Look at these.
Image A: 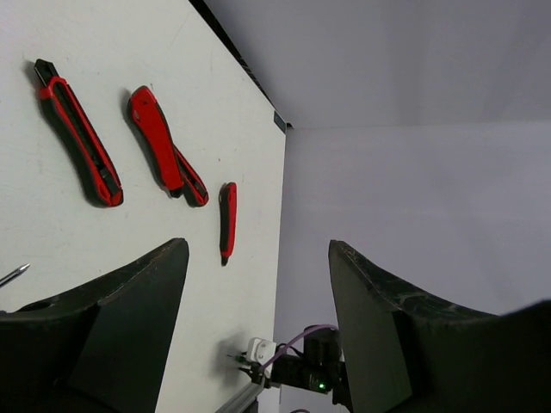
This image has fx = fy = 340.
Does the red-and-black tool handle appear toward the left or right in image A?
Left.

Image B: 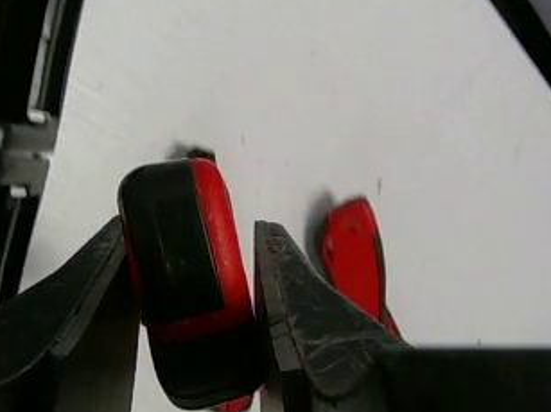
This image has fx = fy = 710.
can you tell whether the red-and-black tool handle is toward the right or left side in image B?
Left.

